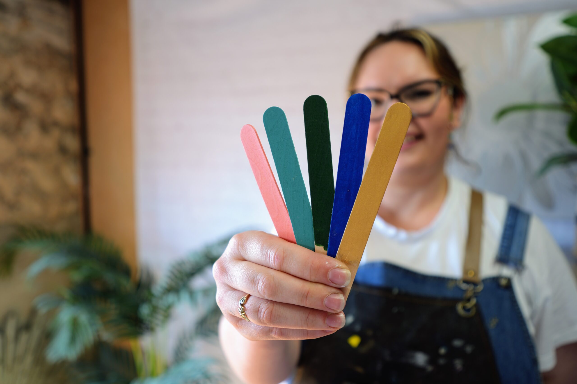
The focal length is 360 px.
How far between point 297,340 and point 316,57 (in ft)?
4.00

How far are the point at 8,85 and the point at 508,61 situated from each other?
220 centimetres

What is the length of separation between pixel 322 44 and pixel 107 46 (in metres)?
1.28

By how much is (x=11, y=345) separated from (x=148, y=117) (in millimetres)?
1319

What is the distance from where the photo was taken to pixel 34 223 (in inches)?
73.8

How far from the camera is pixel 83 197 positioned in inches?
85.4

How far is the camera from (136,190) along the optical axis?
206cm

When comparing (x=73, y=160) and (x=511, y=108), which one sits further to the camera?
(x=73, y=160)

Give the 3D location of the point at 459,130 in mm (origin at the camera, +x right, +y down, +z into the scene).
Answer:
(635, -229, 1324)

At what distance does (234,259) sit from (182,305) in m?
1.70

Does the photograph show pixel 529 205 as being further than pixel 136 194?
No

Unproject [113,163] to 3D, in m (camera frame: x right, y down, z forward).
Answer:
(-1.04, -0.17, 2.12)

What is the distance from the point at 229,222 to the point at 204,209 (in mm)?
170

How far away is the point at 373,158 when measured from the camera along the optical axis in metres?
0.36

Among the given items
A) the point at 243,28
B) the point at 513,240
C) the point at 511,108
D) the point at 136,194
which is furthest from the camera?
the point at 136,194

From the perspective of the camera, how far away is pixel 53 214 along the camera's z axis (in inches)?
78.5

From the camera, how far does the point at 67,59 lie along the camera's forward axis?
204 cm

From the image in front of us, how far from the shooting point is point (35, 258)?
1.91m

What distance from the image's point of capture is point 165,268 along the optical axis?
1993mm

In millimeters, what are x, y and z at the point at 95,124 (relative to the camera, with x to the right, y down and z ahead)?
(-1148, -399, 2123)

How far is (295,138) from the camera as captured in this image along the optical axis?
5.29 ft

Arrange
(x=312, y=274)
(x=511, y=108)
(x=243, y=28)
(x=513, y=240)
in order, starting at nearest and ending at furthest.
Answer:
(x=312, y=274) → (x=513, y=240) → (x=511, y=108) → (x=243, y=28)

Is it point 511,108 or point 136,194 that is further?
point 136,194
